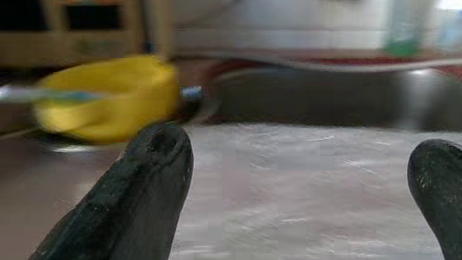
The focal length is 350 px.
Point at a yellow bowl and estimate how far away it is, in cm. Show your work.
Position in the image: (142, 99)
Edge pixels: (35, 115), (178, 89)
Size in pixels = √((178 − 35)² + (115 − 89)²) = 145 px
Real size ≈ 11.9 cm
Distance from the camera = focal length × real size ÷ size in pixels = 350 × 11.9 ÷ 145 = 28.7 cm
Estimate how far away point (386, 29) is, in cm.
63.7
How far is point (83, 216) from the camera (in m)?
0.06
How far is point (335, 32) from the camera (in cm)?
66.2
